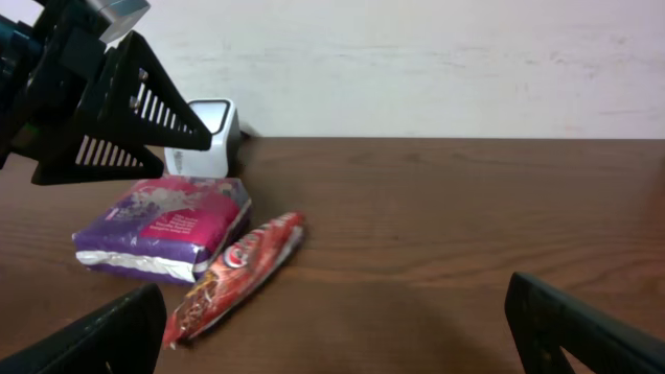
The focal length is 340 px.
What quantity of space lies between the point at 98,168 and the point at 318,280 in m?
0.20

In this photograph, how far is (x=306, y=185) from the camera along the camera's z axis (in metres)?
0.47

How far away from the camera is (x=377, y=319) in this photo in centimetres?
28.4

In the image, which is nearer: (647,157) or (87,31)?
(87,31)

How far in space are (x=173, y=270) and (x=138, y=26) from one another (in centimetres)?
44.4

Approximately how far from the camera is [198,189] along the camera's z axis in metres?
0.36

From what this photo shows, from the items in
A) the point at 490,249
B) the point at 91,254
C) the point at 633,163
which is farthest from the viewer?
the point at 633,163

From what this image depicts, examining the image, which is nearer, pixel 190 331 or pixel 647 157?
pixel 190 331

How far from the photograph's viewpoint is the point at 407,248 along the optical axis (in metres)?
0.36

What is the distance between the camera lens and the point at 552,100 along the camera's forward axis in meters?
0.55

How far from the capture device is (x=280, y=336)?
0.891ft

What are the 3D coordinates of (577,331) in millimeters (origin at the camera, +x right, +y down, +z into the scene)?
(50, 29, 69)

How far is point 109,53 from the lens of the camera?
17.1cm

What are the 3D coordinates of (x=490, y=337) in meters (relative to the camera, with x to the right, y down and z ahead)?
(0.125, 0.119, 0.267)

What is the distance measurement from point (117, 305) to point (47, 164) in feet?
0.59

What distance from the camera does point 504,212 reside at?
40.8 cm

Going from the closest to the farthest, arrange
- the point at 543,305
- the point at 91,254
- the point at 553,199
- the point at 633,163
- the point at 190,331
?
1. the point at 543,305
2. the point at 190,331
3. the point at 91,254
4. the point at 553,199
5. the point at 633,163

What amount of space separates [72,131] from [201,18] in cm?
43.6

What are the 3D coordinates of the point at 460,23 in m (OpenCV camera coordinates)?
(0.191, -0.244, 0.504)

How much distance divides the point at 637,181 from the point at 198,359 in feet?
1.89

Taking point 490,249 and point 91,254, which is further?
point 490,249

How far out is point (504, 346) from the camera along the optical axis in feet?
0.86

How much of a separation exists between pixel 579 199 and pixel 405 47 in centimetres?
32.1
